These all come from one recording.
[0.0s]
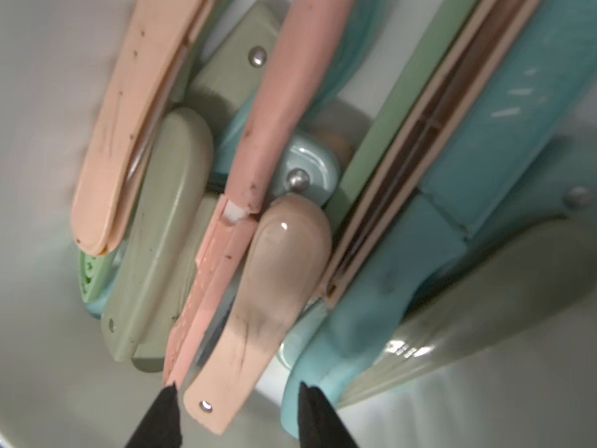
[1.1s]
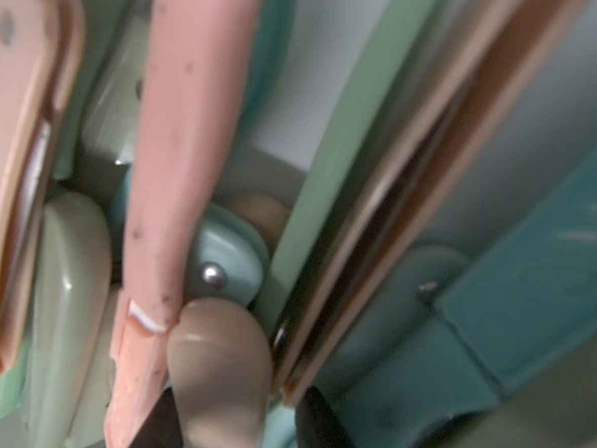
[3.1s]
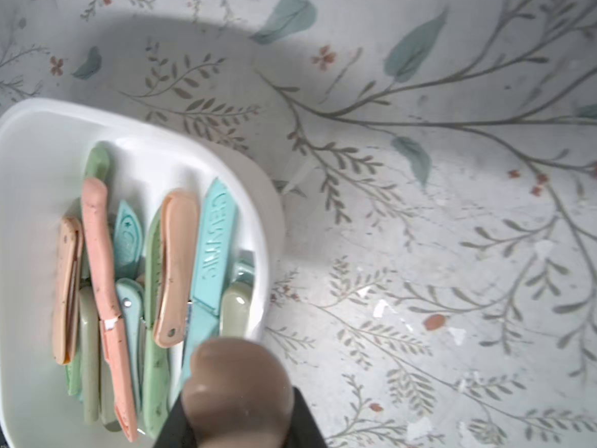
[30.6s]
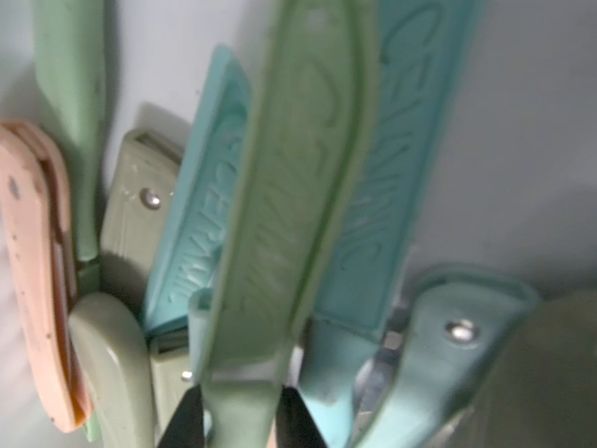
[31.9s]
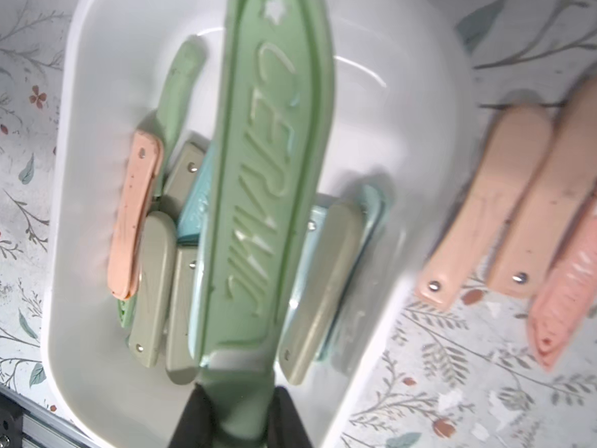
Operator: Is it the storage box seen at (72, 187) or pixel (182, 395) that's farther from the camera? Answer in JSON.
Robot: {"result": "pixel (182, 395)"}
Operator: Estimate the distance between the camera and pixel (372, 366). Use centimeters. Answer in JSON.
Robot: {"result_cm": 15.8}
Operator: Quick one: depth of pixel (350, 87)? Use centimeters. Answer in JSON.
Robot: {"result_cm": 18.1}
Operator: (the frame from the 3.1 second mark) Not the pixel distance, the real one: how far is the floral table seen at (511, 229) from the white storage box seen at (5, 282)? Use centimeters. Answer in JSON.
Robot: {"result_cm": 27.3}
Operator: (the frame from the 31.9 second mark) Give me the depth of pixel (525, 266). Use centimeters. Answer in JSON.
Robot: {"result_cm": 18.5}
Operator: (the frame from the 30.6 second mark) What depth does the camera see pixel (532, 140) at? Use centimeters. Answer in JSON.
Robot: {"result_cm": 6.9}
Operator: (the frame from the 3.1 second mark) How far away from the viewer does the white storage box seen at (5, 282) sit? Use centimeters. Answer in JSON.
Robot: {"result_cm": 18.5}
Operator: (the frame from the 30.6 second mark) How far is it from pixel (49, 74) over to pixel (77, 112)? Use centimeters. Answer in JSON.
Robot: {"result_cm": 0.9}
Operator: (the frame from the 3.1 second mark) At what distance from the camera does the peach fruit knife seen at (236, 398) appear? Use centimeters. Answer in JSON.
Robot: {"result_cm": 7.5}
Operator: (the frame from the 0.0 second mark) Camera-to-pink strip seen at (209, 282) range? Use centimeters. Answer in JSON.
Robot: {"result_cm": 11.3}
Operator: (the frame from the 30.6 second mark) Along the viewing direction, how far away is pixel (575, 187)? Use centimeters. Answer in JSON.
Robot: {"result_cm": 7.2}
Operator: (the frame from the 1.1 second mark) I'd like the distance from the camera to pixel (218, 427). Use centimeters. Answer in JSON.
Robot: {"result_cm": 7.6}
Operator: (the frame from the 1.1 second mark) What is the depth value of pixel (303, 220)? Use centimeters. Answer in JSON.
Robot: {"result_cm": 7.0}
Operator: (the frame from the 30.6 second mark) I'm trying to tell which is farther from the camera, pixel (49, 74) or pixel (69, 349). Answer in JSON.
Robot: {"result": "pixel (69, 349)"}
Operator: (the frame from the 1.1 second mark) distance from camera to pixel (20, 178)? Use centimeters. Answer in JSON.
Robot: {"result_cm": 5.9}
